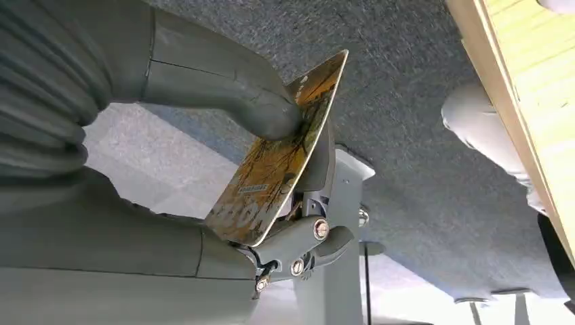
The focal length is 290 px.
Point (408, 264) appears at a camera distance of 7.3 feet.
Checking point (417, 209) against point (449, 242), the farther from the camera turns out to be point (449, 242).
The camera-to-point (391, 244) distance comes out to 6.5 feet.
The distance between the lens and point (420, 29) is 2.7 feet.
